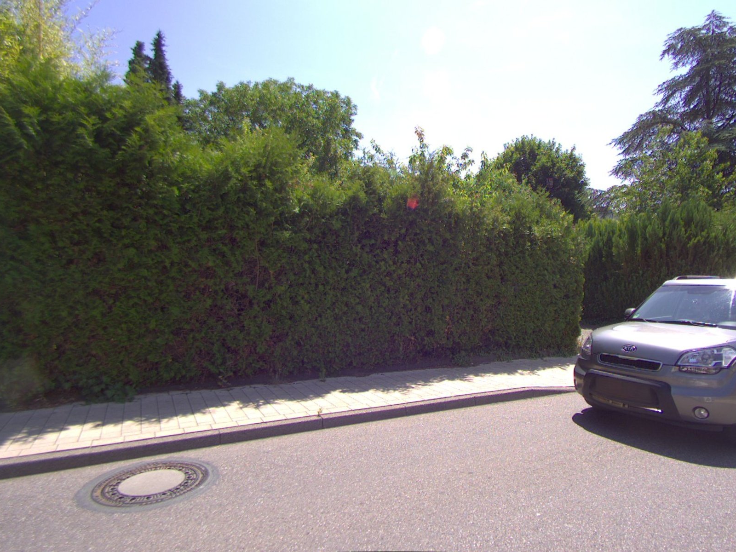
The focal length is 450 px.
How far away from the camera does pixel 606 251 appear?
13.9 metres

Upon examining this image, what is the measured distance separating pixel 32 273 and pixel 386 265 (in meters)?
4.30

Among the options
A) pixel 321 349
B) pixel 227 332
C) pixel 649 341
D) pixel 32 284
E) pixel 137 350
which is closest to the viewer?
pixel 649 341

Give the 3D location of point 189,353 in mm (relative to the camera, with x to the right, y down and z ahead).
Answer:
(-2223, 939, 5807)

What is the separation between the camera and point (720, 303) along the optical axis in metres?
5.97

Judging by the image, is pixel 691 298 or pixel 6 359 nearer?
pixel 6 359

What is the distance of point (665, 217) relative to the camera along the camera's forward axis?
40.9ft

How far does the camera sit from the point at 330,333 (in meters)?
6.72

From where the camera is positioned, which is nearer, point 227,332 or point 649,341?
point 649,341

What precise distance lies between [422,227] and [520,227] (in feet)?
7.07

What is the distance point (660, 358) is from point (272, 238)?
4986 millimetres

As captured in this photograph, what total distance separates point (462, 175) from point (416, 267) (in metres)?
3.84

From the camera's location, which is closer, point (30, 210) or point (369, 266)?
point (30, 210)

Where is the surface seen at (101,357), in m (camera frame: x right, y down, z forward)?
(-3.03, 0.90, 5.38)

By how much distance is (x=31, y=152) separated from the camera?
5.06 m

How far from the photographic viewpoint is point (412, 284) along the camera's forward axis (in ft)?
24.0

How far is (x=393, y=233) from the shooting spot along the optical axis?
7098 mm

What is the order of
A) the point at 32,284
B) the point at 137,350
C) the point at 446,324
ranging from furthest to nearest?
the point at 446,324 → the point at 137,350 → the point at 32,284

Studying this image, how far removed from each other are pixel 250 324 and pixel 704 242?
1245 cm

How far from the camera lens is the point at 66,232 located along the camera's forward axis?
16.9 ft

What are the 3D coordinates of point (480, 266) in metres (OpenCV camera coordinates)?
(1.99, -0.16, 7.85)

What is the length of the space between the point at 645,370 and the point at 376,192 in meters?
4.37

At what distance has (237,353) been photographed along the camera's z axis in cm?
608
